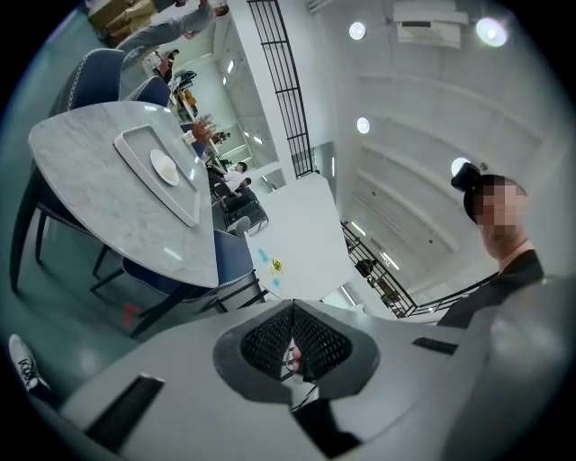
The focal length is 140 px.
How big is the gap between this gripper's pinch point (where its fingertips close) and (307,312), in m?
0.022

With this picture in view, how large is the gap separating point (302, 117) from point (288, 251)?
4015mm

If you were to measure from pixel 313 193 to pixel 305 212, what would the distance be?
32.97 inches

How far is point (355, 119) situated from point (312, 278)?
17.030ft

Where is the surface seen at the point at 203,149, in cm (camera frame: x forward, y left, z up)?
(111.0, 86.9, 83.5)

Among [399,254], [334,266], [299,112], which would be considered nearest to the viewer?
[334,266]

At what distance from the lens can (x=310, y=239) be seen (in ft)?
10.887

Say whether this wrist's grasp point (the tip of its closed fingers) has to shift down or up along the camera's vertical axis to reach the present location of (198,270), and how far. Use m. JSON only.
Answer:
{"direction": "down", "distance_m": 0.063}

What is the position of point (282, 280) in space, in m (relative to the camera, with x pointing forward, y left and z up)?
(1.528, 0.096, -0.564)

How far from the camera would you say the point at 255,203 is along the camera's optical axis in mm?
3601

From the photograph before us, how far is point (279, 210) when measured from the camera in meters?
3.894

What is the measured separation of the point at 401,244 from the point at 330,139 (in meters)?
4.799

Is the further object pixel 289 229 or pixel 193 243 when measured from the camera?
pixel 289 229

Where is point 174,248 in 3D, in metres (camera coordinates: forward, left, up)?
(0.296, 0.308, -0.045)

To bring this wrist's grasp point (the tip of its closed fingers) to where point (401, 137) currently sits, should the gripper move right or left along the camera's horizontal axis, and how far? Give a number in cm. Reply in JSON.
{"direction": "right", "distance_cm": 309.2}

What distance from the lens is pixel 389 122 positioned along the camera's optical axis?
272.9 centimetres

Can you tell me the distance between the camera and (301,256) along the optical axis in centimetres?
309.4

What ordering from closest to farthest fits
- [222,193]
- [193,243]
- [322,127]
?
[193,243] → [222,193] → [322,127]

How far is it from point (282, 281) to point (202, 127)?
1603mm

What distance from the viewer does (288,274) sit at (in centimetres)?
288.6

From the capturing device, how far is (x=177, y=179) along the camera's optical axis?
434 millimetres

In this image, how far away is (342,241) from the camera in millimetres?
3170

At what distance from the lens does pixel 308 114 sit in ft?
11.319

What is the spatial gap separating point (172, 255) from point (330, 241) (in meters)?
3.199

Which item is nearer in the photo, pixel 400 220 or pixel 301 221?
pixel 301 221

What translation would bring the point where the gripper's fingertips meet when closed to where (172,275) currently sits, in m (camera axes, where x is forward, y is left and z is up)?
(0.137, 0.279, -0.048)

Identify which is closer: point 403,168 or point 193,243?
point 193,243
